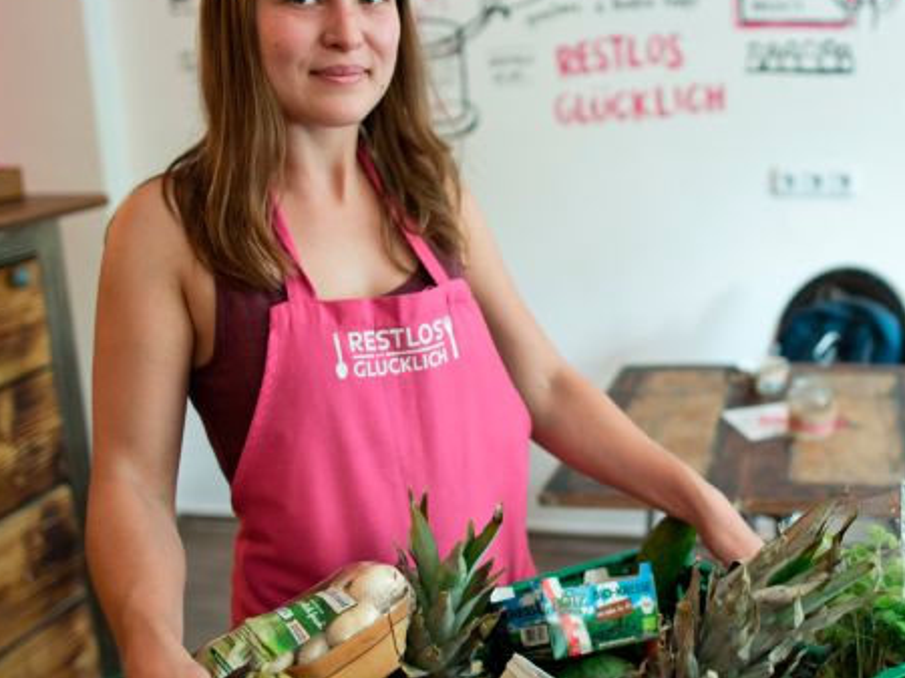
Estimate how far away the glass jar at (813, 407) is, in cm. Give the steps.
Edges: (813, 375), (813, 439)
Actual span: about 14.6 cm
Span in pixels = 439 - 375 = 64 px
Focal length: about 1220 px
Depth = focal length * actual span / span in pixels = 1220 * 14.6 / 64 = 278.3 cm
